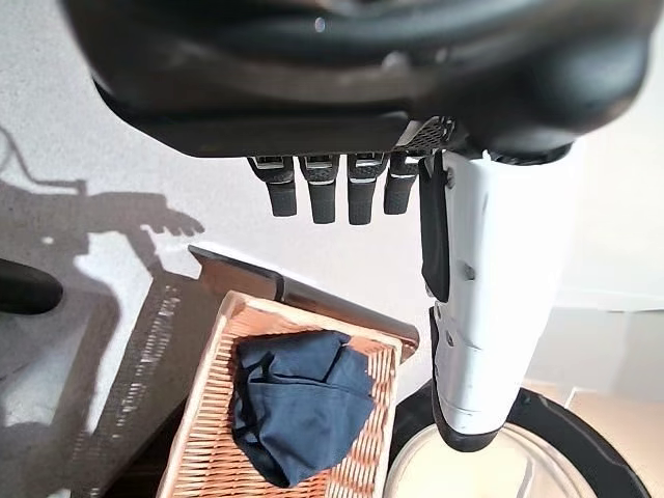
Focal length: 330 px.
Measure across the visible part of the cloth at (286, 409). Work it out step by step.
Real size ~ 13.9 cm
Endpoints: (233, 412), (372, 406)
Apparent size = sqrt((372 - 233)**2 + (412 - 406)**2) = 139 px
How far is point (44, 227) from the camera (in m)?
0.414
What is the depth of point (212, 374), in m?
0.296
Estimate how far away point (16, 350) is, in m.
0.388
